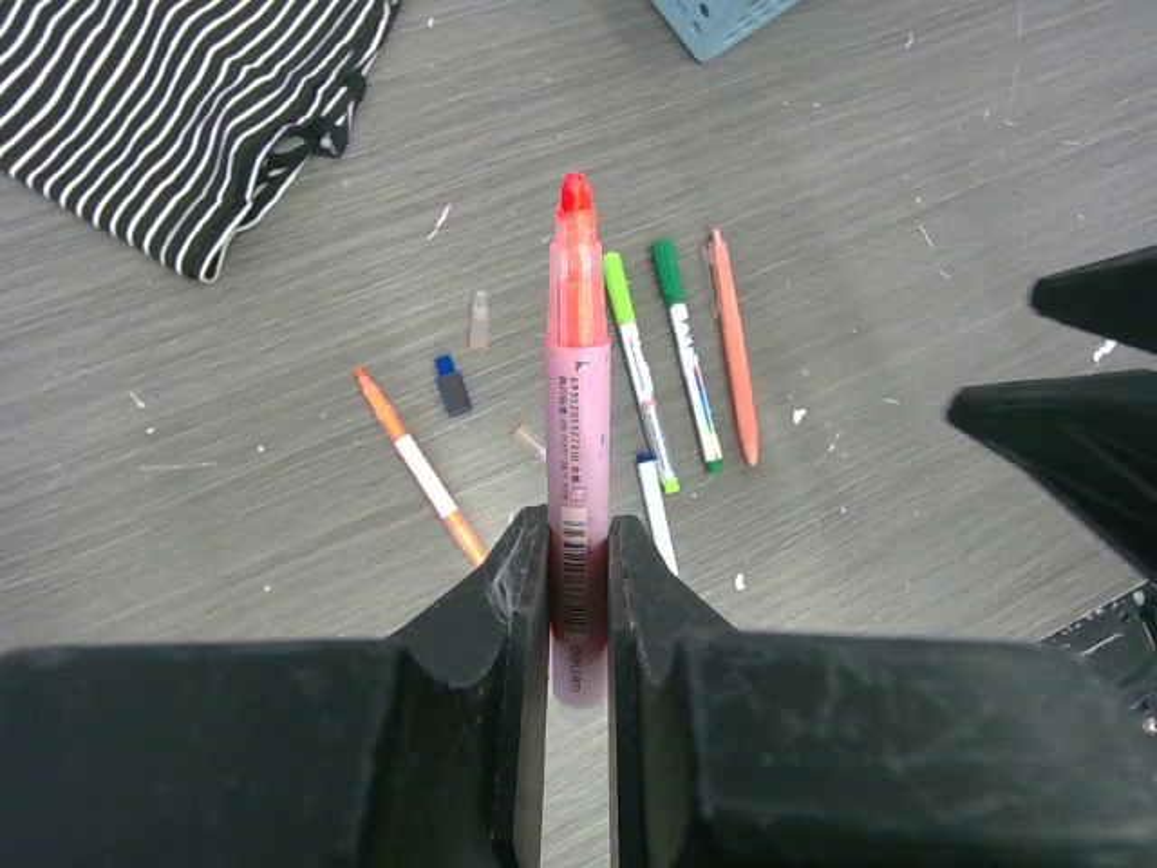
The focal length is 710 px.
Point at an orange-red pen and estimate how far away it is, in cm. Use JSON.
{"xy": [716, 248], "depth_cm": 42.4}
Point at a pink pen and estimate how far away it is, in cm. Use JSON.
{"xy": [575, 315], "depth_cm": 10.9}
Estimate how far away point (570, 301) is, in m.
0.108
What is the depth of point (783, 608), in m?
0.415
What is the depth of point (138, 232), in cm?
35.8
